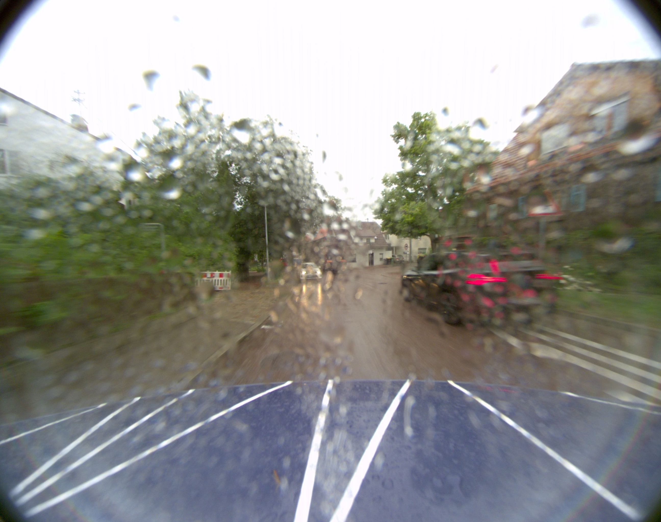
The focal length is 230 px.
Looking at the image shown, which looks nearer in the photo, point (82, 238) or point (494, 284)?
point (494, 284)

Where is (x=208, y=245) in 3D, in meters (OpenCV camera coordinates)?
(-6.90, -1.02, 12.95)

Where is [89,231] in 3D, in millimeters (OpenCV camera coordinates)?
(-11422, -1531, 10962)

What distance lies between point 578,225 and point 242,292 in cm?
1603

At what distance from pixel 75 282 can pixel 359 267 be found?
3225 cm

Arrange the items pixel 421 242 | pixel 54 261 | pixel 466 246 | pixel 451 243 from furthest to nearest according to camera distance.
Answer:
pixel 421 242 > pixel 451 243 > pixel 466 246 > pixel 54 261

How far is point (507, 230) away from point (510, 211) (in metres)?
1.10

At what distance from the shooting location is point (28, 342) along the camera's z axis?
2810 millimetres

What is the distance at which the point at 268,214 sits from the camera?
55.3ft

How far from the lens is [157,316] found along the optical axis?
16.5ft

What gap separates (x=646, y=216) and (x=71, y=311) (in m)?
15.8

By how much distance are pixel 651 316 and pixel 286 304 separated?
9315 millimetres

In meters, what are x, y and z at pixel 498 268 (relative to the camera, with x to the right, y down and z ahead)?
(2.85, 0.08, 3.97)

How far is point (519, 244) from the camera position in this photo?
12.4 m

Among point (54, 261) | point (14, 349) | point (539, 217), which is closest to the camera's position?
point (14, 349)

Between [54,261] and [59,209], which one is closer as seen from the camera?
[54,261]

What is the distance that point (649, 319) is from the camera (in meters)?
4.37

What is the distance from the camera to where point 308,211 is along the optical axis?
56.4ft

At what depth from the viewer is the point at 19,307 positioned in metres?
2.77

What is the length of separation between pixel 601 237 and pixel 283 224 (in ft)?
52.3

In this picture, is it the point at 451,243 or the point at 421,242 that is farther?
the point at 421,242

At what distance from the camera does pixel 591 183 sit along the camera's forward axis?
9541 mm

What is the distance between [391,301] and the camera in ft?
30.3
